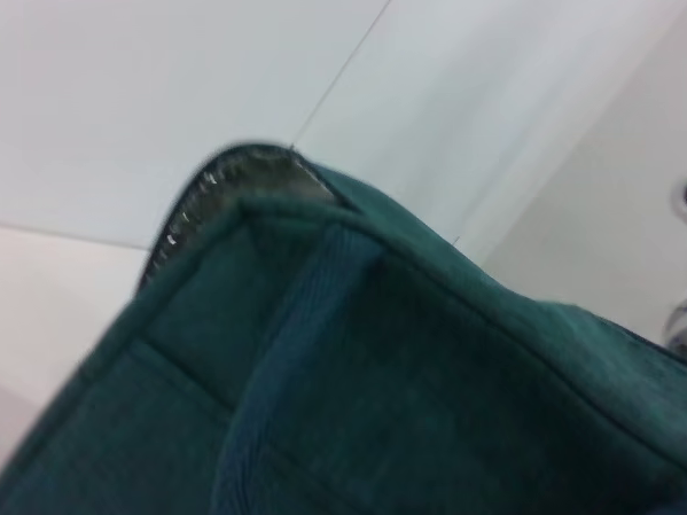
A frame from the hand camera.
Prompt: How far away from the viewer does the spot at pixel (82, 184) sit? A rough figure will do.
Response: About 514 mm

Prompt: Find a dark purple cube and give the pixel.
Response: Not in this picture

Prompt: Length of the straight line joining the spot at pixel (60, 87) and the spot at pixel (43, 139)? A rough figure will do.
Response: About 38 mm

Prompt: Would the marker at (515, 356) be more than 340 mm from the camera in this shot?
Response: No marker in view

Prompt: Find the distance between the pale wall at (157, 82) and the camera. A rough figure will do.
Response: About 509 mm

